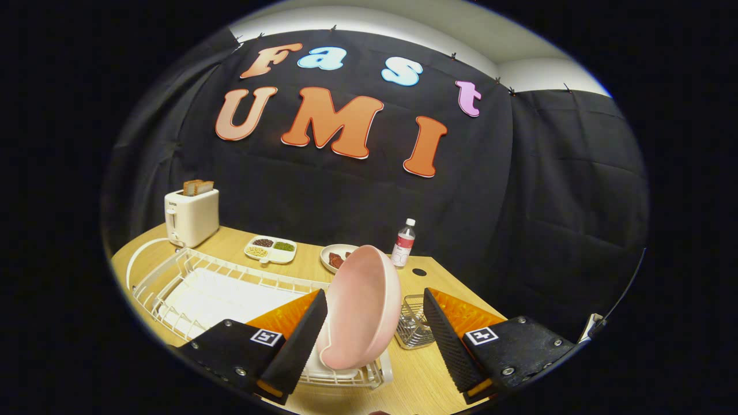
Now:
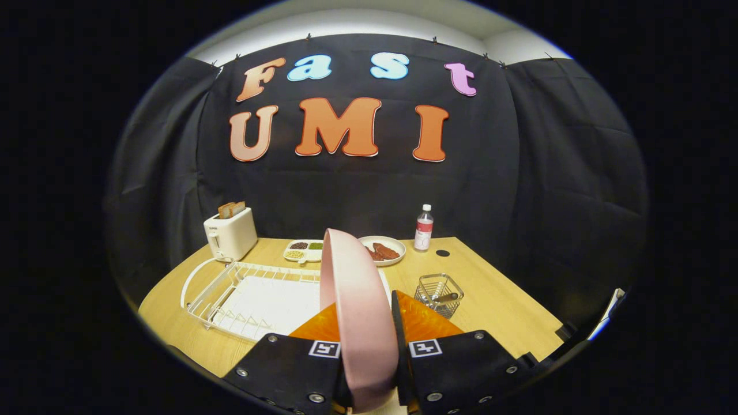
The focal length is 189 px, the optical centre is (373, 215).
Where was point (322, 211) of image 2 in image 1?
[294, 208]
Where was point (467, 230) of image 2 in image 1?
[445, 252]
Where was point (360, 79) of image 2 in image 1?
[368, 78]
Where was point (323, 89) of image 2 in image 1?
[329, 80]
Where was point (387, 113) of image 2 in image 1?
[386, 118]
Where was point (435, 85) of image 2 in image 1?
[441, 99]
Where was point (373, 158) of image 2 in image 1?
[362, 161]
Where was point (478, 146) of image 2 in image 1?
[470, 167]
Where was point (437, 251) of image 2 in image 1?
[413, 269]
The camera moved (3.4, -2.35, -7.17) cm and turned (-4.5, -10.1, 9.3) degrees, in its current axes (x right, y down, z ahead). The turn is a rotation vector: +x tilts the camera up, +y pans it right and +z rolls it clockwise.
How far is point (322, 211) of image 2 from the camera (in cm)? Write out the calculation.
In image 1: (294, 208)
Lens distortion: small
Without the rotation = (294, 208) rotated by (4.5, 10.1, -9.3) degrees = (329, 204)
Parallax in x = 329 - 322 = 7 px, too small to triangulate
Depth: about 81.1 cm
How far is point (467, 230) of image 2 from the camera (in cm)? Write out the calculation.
In image 1: (445, 252)
Lens distortion: too large to triangulate
Depth: about 86.9 cm
